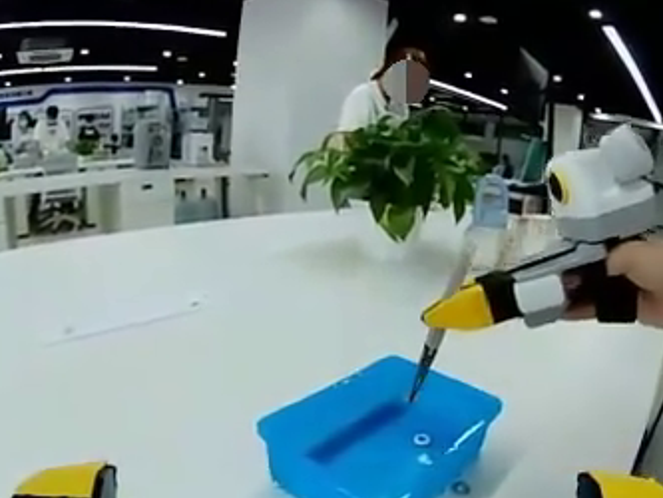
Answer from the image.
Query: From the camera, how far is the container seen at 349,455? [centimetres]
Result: About 32 centimetres.
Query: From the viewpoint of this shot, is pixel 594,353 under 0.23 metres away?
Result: No.
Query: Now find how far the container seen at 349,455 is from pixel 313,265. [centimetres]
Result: About 54 centimetres.
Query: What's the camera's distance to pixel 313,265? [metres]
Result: About 0.83 metres.
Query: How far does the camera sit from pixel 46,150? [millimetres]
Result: About 4239 millimetres.
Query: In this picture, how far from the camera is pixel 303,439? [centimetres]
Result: About 31 centimetres.
